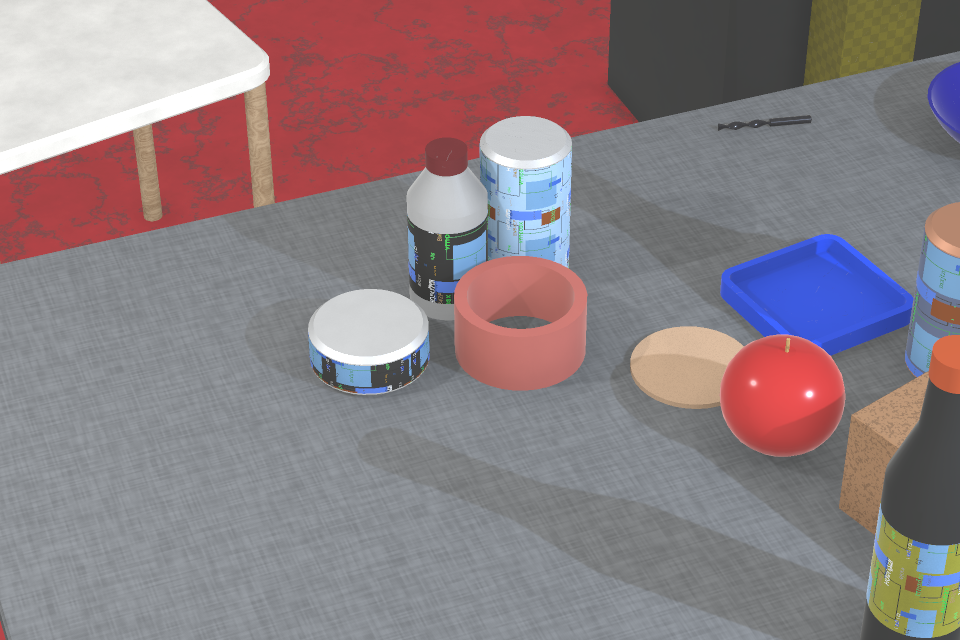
(1) Depth estimate for the can near (369, 342), please. Answer in m.
Solution: 1.47
(2) Of point (581, 108) and the coaster near (683, 365), which sits deeper in the scene?
Solution: point (581, 108)
(3) the depth at point (863, 515)? Answer in m.
Solution: 1.36
(4) Measure the coaster near (683, 365) to the bottle near (444, 226), straight line. Answer in m.
Solution: 0.20
(5) Do you think point (903, 376) or point (417, 22) is closer to the camera?
Solution: point (903, 376)
(6) Quick one: depth of the bottle near (444, 226)? Answer in m.
Solution: 1.49
(7) which is deeper point (207, 372) or point (703, 122)
Solution: point (703, 122)
